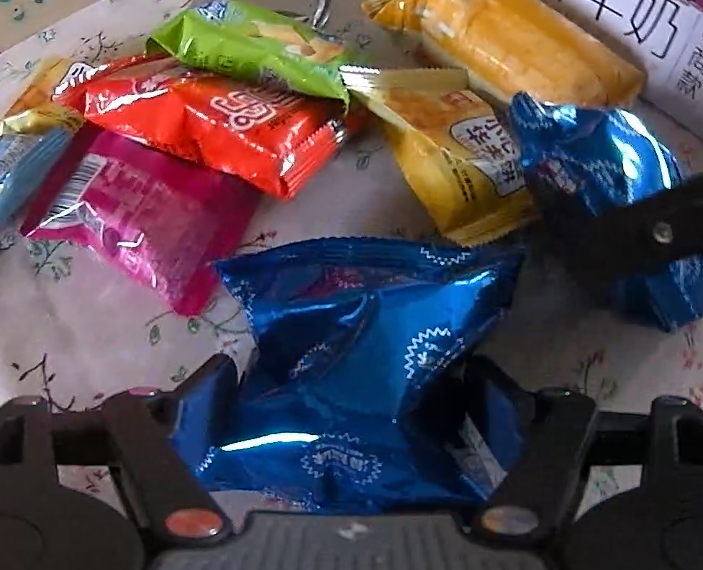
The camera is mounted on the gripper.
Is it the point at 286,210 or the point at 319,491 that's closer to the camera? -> The point at 319,491.
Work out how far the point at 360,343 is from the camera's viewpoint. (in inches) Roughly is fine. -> Roughly 5 in.
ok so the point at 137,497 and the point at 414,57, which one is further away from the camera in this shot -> The point at 414,57.
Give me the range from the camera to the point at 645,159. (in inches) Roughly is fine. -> Roughly 6 in.
